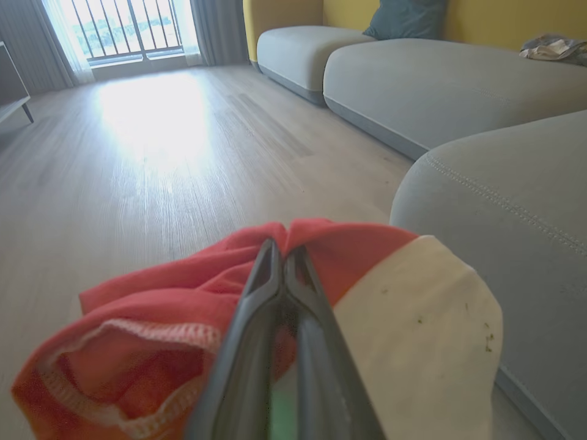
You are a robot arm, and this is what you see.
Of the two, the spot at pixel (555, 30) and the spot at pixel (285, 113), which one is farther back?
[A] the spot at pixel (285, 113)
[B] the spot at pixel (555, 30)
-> [A] the spot at pixel (285, 113)
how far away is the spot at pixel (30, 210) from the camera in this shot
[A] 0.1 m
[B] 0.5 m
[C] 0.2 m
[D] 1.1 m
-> [D] 1.1 m
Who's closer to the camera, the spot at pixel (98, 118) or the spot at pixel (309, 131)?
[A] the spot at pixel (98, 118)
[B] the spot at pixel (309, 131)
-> [B] the spot at pixel (309, 131)
